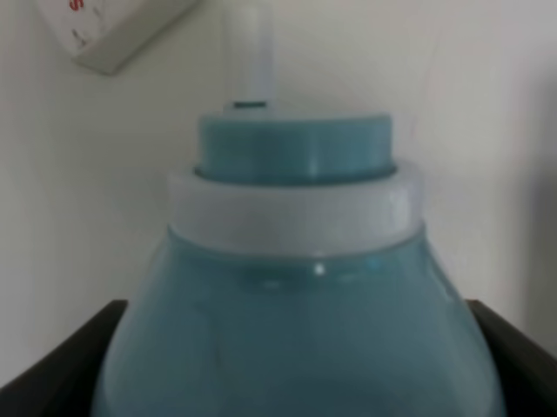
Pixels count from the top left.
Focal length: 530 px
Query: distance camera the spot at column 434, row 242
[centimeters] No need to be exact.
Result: ~19 cm.
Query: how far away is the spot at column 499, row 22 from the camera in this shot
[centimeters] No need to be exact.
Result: ~18 cm.
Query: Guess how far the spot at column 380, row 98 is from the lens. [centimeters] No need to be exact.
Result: ~19 cm.
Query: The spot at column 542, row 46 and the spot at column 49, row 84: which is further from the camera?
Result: The spot at column 49, row 84.
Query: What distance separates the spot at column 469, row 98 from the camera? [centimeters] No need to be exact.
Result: ~18 cm.
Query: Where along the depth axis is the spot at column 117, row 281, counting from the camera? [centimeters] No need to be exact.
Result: ~22 cm.
